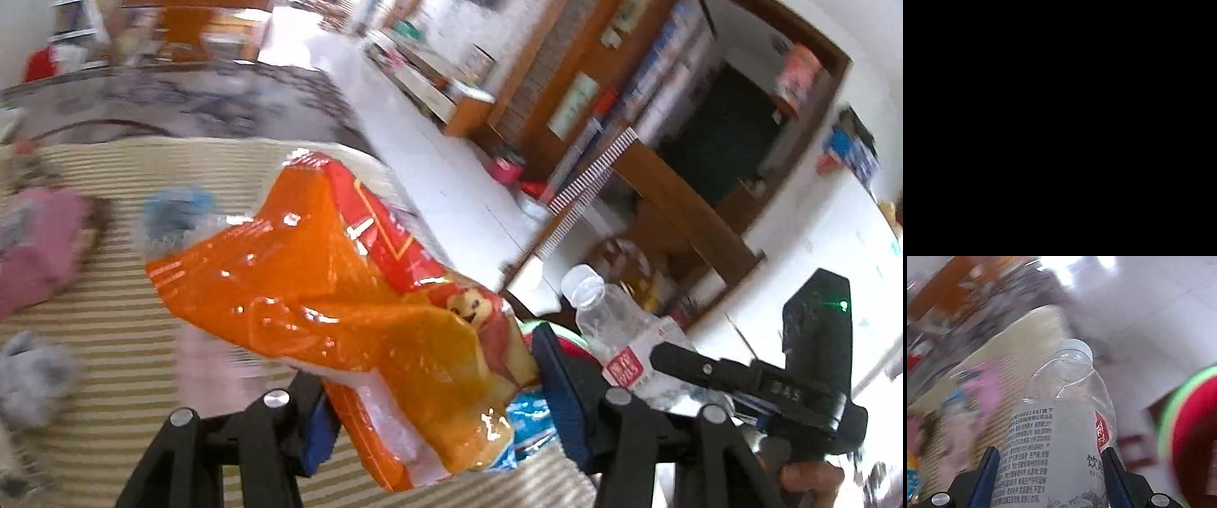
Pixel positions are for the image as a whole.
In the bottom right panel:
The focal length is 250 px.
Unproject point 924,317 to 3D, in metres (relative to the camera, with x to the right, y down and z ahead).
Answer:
(-0.538, -0.261, 0.833)

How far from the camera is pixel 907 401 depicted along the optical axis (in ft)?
2.34

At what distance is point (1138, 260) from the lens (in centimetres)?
183.2

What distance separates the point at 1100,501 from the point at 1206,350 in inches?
47.78

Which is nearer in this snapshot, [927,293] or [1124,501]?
[1124,501]

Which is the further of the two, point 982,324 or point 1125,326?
point 1125,326

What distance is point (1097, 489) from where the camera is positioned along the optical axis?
0.301ft

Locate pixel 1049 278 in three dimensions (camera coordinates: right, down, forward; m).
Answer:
(-0.030, -0.265, 0.591)

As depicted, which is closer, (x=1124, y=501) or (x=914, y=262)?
(x=1124, y=501)

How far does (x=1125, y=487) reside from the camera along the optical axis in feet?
0.27

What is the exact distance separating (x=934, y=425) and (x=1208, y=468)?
0.56 m

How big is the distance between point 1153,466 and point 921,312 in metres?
0.94

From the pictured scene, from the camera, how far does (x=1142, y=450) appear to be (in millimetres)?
229

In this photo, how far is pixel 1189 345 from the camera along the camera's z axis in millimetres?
1136

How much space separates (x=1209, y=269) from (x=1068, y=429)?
5.831ft

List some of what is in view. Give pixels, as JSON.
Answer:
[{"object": "clear water bottle", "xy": [1053, 475]}]

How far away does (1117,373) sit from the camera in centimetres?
32.0

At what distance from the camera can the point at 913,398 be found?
69.8cm
